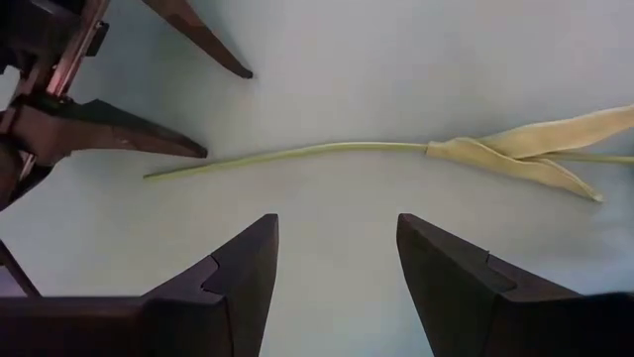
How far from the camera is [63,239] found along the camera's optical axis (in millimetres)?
240

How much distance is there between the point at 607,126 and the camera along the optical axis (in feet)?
0.533

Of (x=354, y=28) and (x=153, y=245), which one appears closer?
(x=354, y=28)

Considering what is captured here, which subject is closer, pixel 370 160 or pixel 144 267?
pixel 370 160

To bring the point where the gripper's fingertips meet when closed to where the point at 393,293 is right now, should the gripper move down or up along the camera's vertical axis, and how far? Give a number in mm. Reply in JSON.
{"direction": "down", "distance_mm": 58}

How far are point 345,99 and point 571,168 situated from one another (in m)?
0.134

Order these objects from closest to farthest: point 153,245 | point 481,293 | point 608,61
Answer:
point 481,293 → point 608,61 → point 153,245

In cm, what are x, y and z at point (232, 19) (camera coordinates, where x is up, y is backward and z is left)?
(9.6, -19.8, 5.1)

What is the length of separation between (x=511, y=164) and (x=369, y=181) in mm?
80

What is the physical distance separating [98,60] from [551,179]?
0.958 feet

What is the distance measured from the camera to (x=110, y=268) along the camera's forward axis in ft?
0.780

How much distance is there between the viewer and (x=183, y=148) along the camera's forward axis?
0.196 metres

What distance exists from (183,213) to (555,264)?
238 millimetres

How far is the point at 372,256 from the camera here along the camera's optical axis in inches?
8.15

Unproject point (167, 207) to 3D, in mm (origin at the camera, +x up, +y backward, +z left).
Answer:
(-23, -224, 103)

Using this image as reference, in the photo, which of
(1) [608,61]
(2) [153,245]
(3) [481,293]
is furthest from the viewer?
(2) [153,245]

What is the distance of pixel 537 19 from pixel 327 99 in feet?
0.404

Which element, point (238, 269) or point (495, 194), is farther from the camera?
point (495, 194)

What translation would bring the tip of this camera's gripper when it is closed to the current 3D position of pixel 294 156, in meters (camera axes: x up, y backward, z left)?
(0.030, -0.096, 0.024)

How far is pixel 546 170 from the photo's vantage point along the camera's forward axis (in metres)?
0.177

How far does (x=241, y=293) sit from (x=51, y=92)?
6.49 inches

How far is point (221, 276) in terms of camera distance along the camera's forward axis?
0.211ft

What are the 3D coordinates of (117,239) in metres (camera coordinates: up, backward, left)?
(-0.047, -0.233, 0.144)

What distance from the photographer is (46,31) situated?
14.2 centimetres

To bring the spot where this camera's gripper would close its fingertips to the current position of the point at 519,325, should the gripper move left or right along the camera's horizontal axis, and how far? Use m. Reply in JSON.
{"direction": "right", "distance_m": 0.024}

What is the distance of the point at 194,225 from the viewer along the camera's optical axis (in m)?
0.223

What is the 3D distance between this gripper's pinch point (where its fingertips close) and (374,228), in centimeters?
10.0
